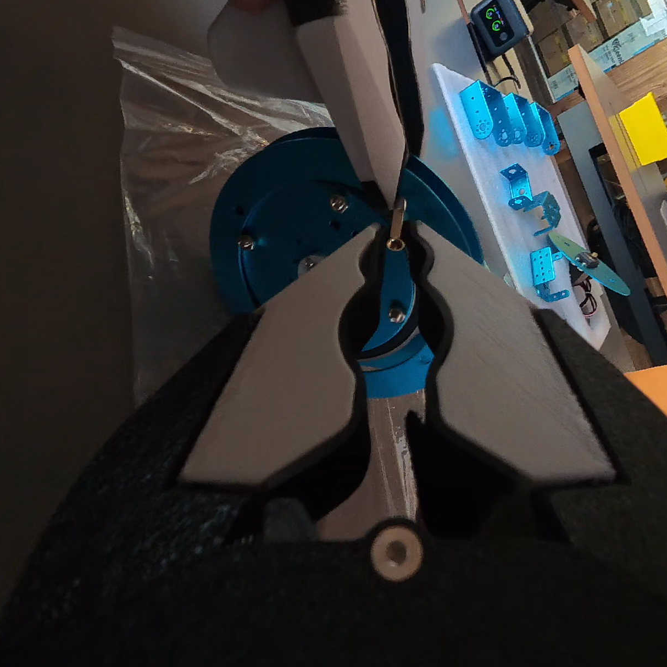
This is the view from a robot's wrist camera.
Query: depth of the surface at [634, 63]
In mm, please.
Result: Estimated at 1930 mm.
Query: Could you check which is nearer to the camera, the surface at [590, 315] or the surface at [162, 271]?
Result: the surface at [162, 271]
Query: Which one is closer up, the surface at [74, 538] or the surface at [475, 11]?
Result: The surface at [74, 538] is the nearer one.
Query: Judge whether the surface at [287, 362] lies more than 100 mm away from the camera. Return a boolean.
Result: false
